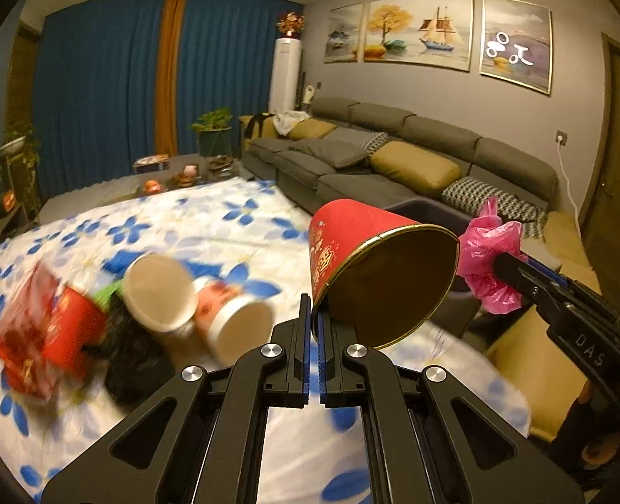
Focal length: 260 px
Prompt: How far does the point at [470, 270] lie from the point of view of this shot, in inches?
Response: about 5.8in

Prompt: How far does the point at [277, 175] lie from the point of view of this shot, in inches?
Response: about 83.5in

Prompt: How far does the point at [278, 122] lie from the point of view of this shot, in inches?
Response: about 99.1in

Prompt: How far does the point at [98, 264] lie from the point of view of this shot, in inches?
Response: about 11.9in

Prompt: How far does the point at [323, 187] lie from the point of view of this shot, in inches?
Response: about 63.5in

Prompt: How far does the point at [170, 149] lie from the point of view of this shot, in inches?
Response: about 104.3in

